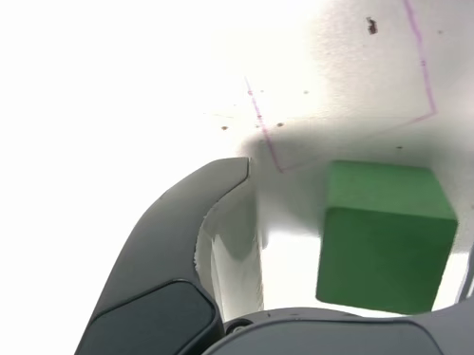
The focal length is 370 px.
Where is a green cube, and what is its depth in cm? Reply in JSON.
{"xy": [385, 235], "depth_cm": 11.7}
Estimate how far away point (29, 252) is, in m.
0.211
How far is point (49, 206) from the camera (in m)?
0.192
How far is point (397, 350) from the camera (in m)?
0.054
